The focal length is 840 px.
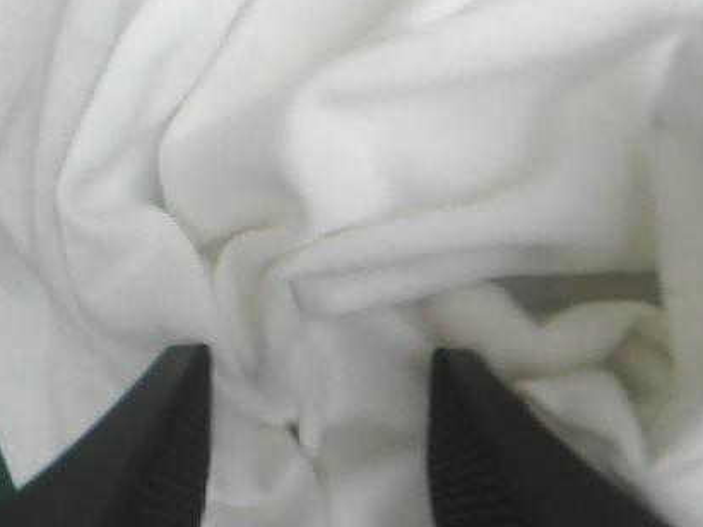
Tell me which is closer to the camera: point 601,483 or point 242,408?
point 601,483

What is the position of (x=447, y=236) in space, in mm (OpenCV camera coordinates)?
(11, -3, 102)

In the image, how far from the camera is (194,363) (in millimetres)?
112

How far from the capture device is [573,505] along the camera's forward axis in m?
0.083

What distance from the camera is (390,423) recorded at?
0.407 feet

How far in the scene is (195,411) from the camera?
10.9cm

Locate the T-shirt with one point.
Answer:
[416,71]

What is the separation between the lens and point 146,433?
9.3 cm

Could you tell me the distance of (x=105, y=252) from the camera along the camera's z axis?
0.132 metres

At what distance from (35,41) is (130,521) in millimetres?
92

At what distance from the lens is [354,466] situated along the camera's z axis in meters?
0.126

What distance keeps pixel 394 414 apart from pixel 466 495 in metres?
0.022

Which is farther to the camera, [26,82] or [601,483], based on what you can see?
[26,82]

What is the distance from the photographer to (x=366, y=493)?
12.5cm

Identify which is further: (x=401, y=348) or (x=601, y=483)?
(x=401, y=348)

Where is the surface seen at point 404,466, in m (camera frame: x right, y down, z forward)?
(0.007, 0.029, 0.125)
